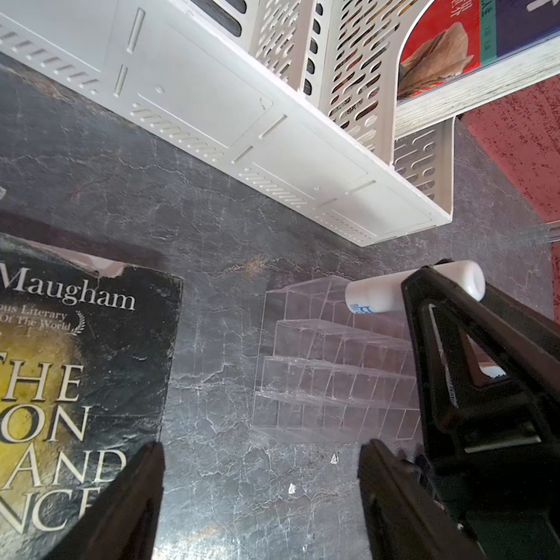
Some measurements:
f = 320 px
Give the two-axis move, ignoring depth, that centers the gripper on the white lipstick seen at [378, 293].
(a) 63 millimetres right; 4 millimetres up
(b) 63 millimetres left; 4 millimetres up
Answer: (a)
By how much should the gripper move forward to bring its tips level with the white lipstick seen at [378, 293]?
(a) 87 millimetres
(b) 48 millimetres
Answer: (a)
